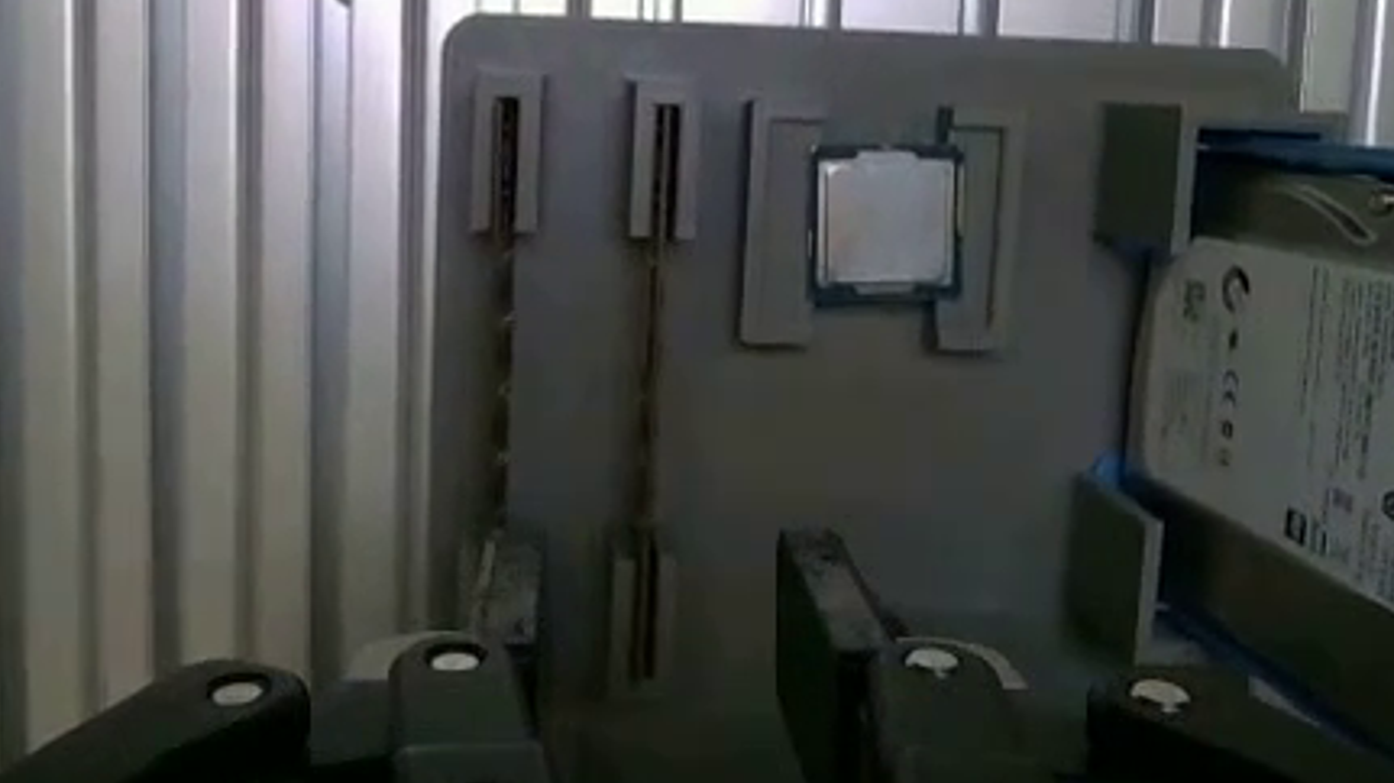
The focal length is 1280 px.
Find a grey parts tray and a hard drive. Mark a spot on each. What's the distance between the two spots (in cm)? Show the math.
Grey parts tray: pixel (916, 428), depth: about 31.6 cm
Hard drive: pixel (1369, 351), depth: about 22.8 cm
Difference in the image plane: about 6.5 cm
Depth difference = 31.6 - 22.8 = 8.8 cm
Total distance = sqrt(difference in the image plane^2 + depth difference^2) = sqrt(6.5^2 + 8.8^2) = 10.9 cm
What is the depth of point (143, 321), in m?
0.314
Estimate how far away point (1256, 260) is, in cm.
26.3
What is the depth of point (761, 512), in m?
0.316
